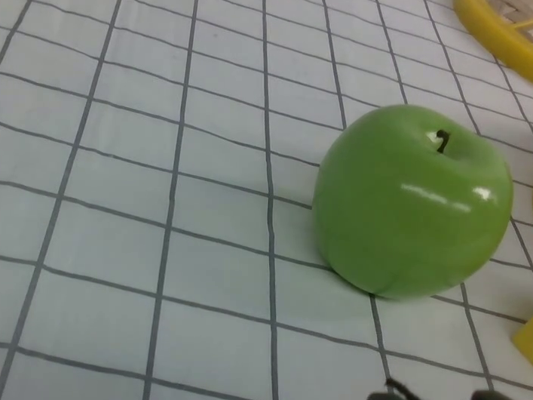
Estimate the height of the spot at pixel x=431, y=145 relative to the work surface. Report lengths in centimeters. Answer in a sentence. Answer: It's 6.9 cm up.
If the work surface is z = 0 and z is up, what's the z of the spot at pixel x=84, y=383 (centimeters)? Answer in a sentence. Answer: Its height is 0.0 cm.
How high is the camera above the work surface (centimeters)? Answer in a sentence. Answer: The camera is at 19.4 cm.
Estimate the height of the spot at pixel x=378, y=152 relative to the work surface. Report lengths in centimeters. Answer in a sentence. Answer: Its height is 6.1 cm.
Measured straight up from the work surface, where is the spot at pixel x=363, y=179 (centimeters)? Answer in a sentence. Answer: Its height is 5.2 cm.
